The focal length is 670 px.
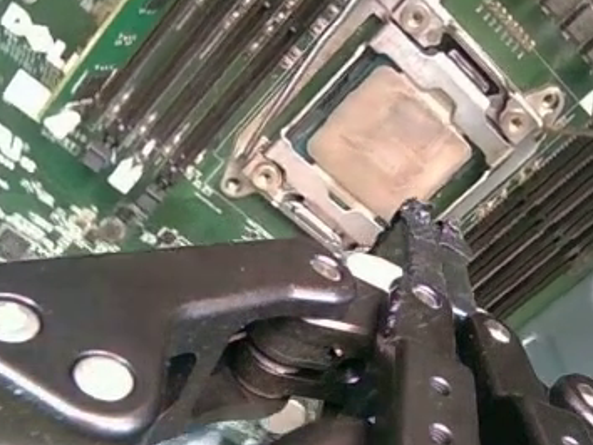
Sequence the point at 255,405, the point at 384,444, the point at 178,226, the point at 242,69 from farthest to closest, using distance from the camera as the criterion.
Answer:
the point at 178,226
the point at 242,69
the point at 255,405
the point at 384,444

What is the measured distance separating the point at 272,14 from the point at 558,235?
12.4cm

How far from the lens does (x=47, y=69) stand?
0.734 feet

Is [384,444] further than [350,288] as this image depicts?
No

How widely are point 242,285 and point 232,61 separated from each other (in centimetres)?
13.2

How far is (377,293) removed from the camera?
122 mm

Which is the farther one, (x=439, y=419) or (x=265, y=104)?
(x=265, y=104)

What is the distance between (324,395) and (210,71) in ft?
0.440

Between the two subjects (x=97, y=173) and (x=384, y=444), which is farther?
(x=97, y=173)

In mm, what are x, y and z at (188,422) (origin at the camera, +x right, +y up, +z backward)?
(-16, -30, -98)

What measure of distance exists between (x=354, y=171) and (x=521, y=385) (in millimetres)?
125

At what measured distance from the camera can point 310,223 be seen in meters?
0.232

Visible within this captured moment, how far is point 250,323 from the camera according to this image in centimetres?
10.7

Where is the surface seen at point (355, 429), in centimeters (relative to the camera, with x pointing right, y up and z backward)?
(0.8, -2.6, -8.3)

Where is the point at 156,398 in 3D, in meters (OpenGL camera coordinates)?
(-0.015, -0.019, -0.072)

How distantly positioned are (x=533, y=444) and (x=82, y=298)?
0.061 metres

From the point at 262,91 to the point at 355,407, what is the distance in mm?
141

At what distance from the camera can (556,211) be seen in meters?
0.229

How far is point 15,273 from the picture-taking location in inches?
3.10

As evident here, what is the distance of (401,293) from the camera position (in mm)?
117

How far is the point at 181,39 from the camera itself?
212 mm

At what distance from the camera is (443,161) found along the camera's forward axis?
0.714 feet

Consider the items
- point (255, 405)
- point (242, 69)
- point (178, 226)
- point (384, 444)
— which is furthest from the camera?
point (178, 226)
